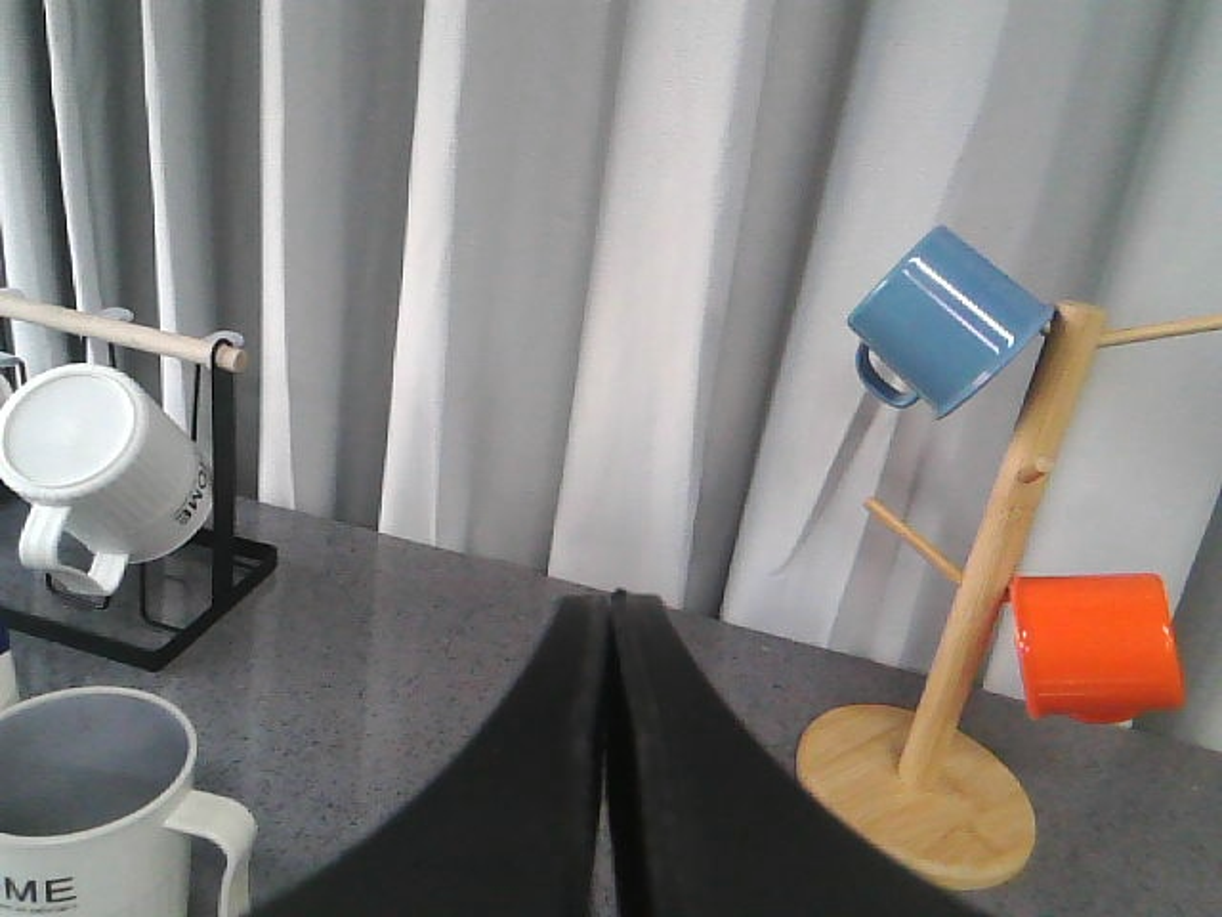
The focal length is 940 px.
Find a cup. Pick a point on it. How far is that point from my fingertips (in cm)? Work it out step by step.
Where the fingertips would meet: pixel (628, 694), depth ≈ 11.7 cm
Cup: pixel (944, 319), depth ≈ 42.8 cm
Forward = object depth - fingertip depth = 42.8 - 11.7 = 31.1 cm
Right of the fingertips ≈ 15.1 cm
Down from the fingertips ≈ -8.5 cm
Total distance = √(forward² + right² + down²) = √(31.1² + 15.1² + (-8.5)²) = 35.6 cm
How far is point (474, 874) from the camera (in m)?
0.063
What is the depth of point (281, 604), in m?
0.617
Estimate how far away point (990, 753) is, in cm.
56.7
